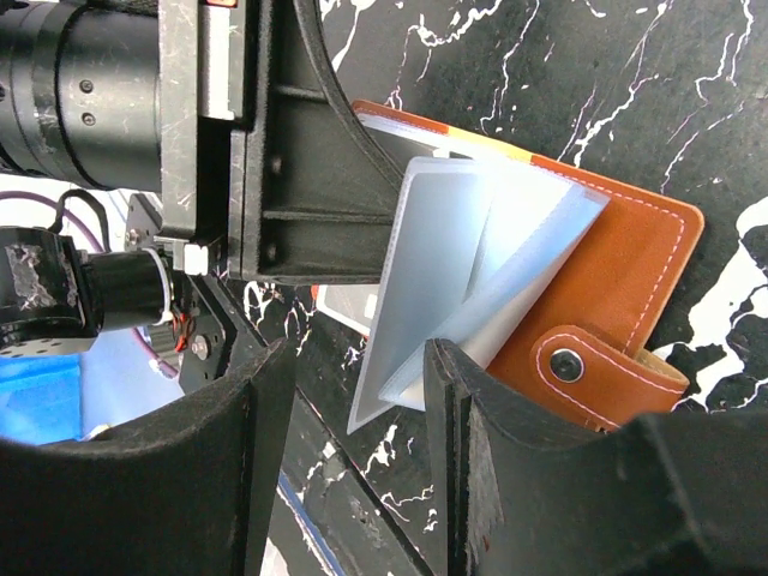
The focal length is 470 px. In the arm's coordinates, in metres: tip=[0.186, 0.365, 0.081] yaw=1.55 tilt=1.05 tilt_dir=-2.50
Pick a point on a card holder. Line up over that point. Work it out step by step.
Card holder: pixel (577, 357)
Spot straight below the gripper: (390, 338)
Offset right in the picture ~ 0.051 m
Offset up in the picture ~ -0.002 m
Picture right, in the arm's axes = (cos(yaw), sin(yaw)) = (cos(1.55), sin(1.55)) = (0.021, 1.000)
Picture up, in the arm's axes = (-sin(yaw), cos(yaw)) = (-1.000, 0.021)
Move = offset right * picture right + offset up * picture up = 0.051 * (0.021, 1.000) + (-0.002) * (-1.000, 0.021) = (0.003, 0.051) m
Target = tip + move = (0.186, 0.365) + (0.003, 0.051) = (0.189, 0.416) m
Distance to move = sqrt(0.003**2 + 0.051**2) = 0.051 m
Lined up to begin with (within 0.02 m)? 0.051 >= 0.02, so no
